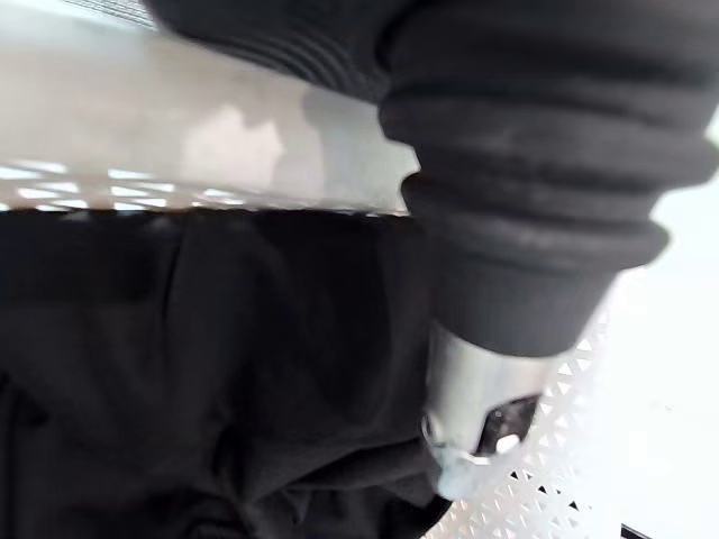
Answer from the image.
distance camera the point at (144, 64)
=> 6.0 centimeters
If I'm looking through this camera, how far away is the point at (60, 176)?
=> 6.5 centimeters
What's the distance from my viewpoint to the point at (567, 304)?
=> 5.1 centimeters
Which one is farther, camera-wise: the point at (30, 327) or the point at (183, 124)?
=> The point at (30, 327)
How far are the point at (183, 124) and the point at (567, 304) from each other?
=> 7.6 centimeters
